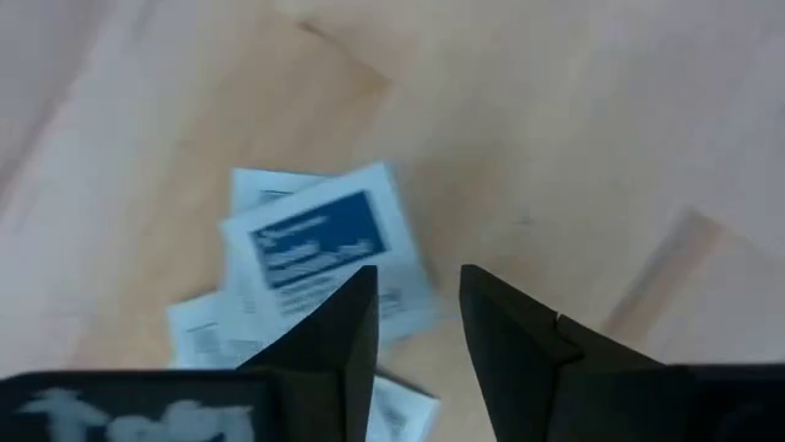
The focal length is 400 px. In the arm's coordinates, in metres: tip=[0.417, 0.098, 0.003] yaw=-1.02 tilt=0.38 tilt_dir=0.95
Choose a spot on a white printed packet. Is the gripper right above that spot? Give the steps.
White printed packet: pixel (331, 228)
Where the gripper would land: (431, 285)
Error right in the picture: about -0.029 m
Error up in the picture: about 0.016 m
Picture right, in the arm's axes = (cos(yaw), sin(yaw)) = (cos(-1.02), sin(-1.02)) = (0.523, -0.852)
Picture up, in the arm's axes = (-sin(yaw), cos(yaw)) = (0.852, 0.523)
Move = error right * picture right + error up * picture up = -0.029 * (0.523, -0.852) + 0.016 * (0.852, 0.523) = (-0.002, 0.033) m
Target = tip + move = (0.417, 0.098) + (-0.002, 0.033) = (0.415, 0.131) m
Distance to move = sqrt((-0.002)^2 + 0.033^2) = 0.033 m
Lined up (within 0.02 m)? 0.033 >= 0.02, so no
